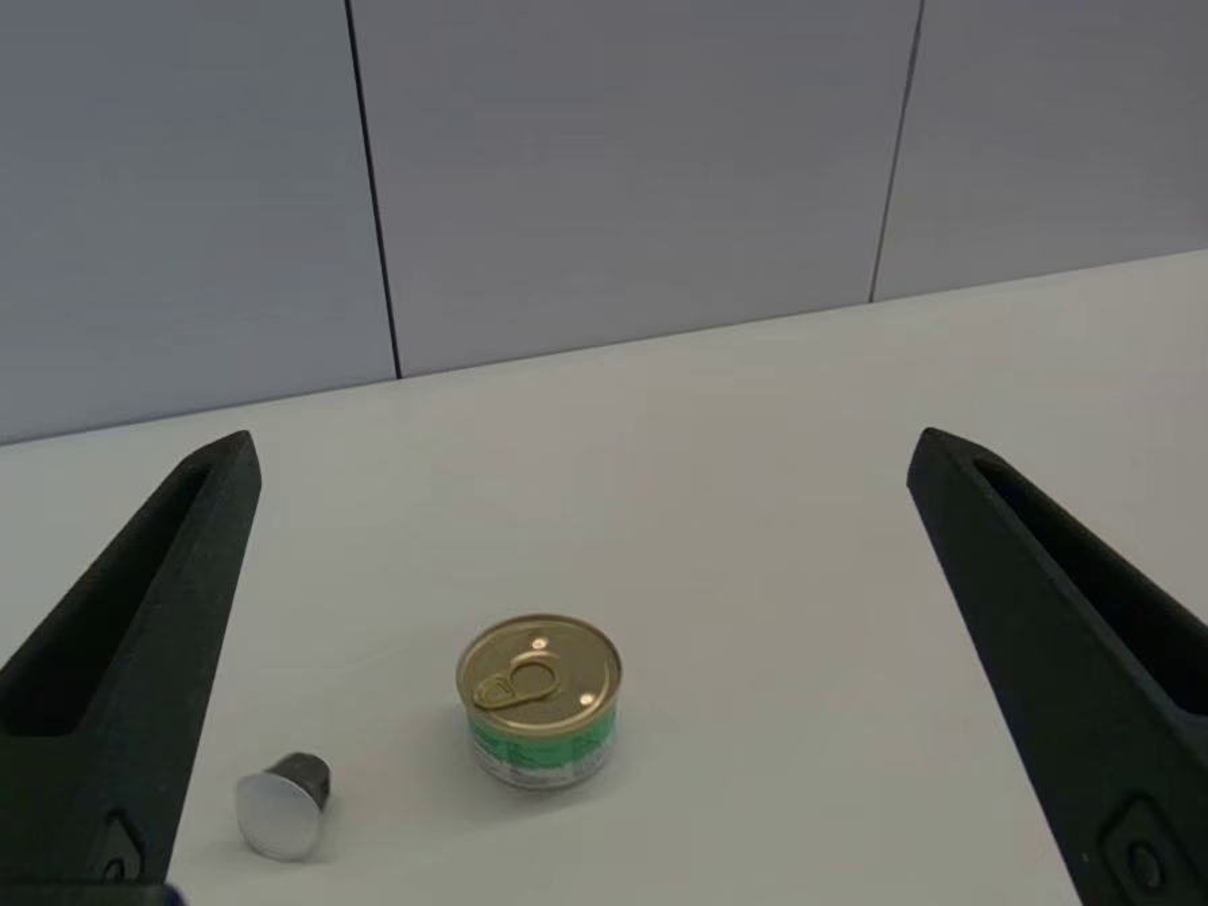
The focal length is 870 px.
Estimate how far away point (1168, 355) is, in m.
0.64
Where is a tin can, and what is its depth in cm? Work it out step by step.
Position in the image: (538, 669)
Endpoints: (538, 615), (538, 788)
Size in the image = 788 - 615 = 173 px
Actual size ~ 7.2 cm
Distance = focal length * actual size / size in the image = 870 * 7.2 / 173 = 36.2 cm
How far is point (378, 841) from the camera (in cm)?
33.2
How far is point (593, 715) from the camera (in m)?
0.33
